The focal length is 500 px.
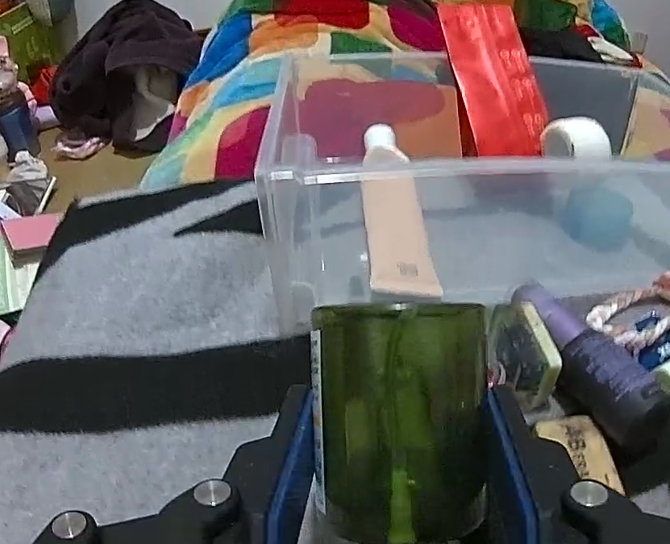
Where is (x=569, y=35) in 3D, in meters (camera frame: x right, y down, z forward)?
(0.411, -0.435, 0.750)

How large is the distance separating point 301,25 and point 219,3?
42.08 inches

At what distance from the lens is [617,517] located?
6.2cm

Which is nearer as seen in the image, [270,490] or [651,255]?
[270,490]

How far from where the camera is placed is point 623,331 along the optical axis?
176 mm

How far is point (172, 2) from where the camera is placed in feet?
4.993

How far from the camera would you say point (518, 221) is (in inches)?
7.25

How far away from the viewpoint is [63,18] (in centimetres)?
138.5

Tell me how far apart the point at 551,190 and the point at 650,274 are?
0.282ft

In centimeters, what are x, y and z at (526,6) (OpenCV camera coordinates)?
(34.0, -49.8, 77.3)

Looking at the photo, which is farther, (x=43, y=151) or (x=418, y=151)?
(x=43, y=151)

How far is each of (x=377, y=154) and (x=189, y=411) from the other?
0.619 feet

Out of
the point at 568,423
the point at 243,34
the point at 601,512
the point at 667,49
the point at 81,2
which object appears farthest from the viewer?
the point at 667,49

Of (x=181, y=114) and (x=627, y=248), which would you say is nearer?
(x=627, y=248)

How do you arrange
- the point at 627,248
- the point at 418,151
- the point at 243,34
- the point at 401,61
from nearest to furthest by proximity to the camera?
the point at 627,248 < the point at 401,61 < the point at 418,151 < the point at 243,34

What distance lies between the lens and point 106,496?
0.489ft

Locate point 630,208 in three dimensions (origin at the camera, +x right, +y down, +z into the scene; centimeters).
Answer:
(12.4, -2.7, 18.1)

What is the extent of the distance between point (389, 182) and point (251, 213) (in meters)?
0.119

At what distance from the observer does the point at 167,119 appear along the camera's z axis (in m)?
0.862

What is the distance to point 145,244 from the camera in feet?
0.843

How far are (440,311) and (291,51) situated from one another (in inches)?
26.28

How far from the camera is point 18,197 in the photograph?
0.707 metres

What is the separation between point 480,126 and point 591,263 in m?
0.109
